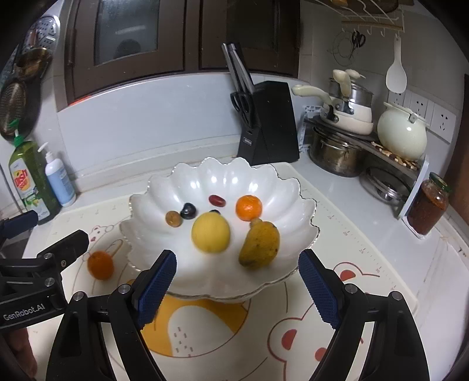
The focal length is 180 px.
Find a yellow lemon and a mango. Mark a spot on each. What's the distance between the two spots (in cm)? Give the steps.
Yellow lemon: pixel (210, 232), depth ≈ 23.0 cm
Mango: pixel (259, 245), depth ≈ 22.9 cm
Offset across the image ≈ 6.6 cm
Depth offset = 23.0 − 22.9 = 0.1 cm
Distance = √(offset across the image² + depth offset²) = √(6.6² + 0.1²) = 6.6 cm
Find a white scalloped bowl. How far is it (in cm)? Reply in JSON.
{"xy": [223, 179], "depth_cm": 35.7}
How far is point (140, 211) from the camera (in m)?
0.260
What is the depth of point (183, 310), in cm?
19.2
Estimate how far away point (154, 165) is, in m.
0.451
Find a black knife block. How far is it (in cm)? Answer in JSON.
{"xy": [268, 123], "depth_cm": 39.9}
